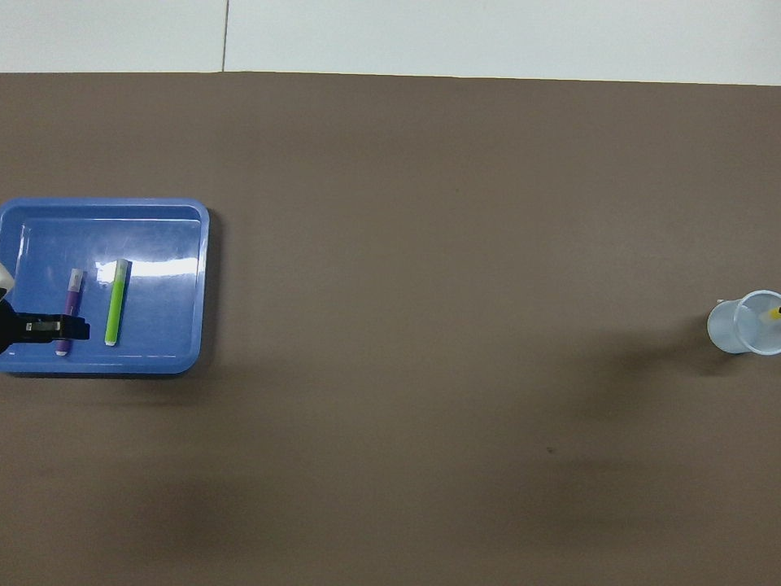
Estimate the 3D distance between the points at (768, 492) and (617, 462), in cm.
23.4
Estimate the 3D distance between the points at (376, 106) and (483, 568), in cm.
74.4
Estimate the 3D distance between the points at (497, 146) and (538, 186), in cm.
9.5
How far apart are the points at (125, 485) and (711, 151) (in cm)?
105.6
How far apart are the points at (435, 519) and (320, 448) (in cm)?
20.2
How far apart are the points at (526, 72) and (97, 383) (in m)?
0.843
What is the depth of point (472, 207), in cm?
90.8
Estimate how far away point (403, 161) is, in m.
0.921
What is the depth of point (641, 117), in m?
0.933
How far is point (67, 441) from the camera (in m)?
0.839
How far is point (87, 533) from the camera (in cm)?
81.8
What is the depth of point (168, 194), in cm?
89.2
